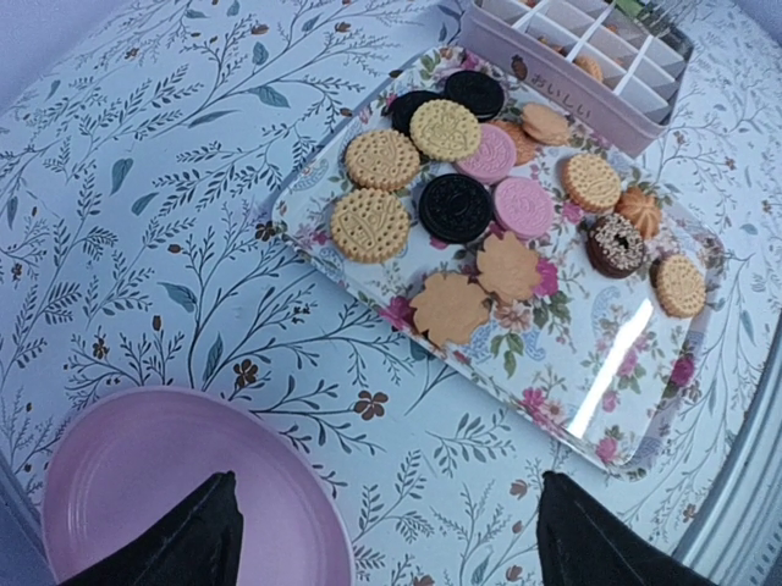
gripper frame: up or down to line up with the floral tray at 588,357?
The gripper should go down.
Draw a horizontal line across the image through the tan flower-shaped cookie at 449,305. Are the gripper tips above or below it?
In the image, the gripper tips are below the tan flower-shaped cookie at 449,305.
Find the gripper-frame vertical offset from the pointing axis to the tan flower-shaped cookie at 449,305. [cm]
Move the gripper 2.3 centimeters down.
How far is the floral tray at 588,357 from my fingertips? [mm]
Roughly 200 millimeters.
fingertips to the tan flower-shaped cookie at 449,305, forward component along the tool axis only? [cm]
It's 14.5 centimeters.
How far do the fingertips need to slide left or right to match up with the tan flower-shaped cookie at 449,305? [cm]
About 3.4 centimeters to the right.
